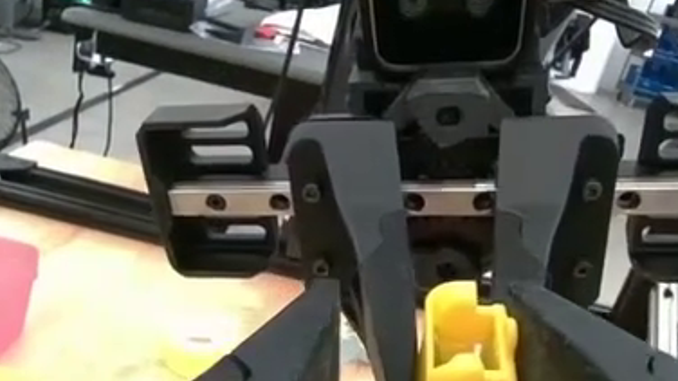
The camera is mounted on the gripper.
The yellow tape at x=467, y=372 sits 0.9 inches from the gripper's fingertips.
